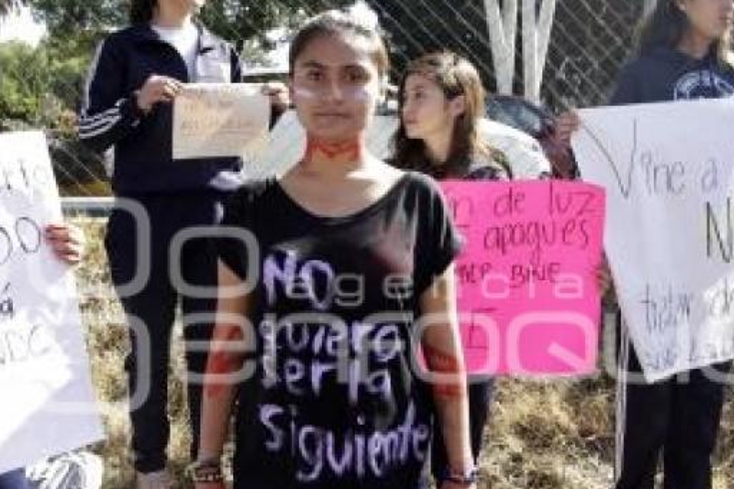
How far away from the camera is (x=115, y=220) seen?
10.3 ft

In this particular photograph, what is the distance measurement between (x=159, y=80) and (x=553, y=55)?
15.8 m

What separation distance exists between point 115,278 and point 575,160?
1490 mm

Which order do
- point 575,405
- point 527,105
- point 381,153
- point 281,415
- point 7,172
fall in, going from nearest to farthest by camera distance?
point 281,415 < point 7,172 < point 575,405 < point 381,153 < point 527,105

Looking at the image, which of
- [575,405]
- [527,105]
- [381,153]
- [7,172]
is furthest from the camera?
[527,105]

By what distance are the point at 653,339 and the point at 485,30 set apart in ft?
41.1

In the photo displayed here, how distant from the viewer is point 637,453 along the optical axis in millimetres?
3038

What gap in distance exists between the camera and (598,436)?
417cm

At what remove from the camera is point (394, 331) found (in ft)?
6.33

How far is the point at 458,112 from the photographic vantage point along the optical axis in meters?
2.87

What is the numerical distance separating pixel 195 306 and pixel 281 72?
10.6 feet

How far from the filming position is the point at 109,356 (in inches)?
180

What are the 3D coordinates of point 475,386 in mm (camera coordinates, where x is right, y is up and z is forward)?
(316, -415, 2857)

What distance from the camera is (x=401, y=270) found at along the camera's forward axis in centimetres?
190

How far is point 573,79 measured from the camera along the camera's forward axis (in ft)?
41.6

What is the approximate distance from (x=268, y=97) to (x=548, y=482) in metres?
1.88

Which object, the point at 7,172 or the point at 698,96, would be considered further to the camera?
the point at 698,96

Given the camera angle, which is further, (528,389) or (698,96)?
(528,389)

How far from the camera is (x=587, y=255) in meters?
2.92

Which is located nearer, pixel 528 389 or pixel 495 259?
pixel 495 259

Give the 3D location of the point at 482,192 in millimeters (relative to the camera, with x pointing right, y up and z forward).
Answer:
(332, 148, 2851)

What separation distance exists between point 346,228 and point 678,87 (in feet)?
5.19

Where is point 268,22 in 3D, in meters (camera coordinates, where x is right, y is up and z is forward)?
(-1.18, 2.64, 11.83)
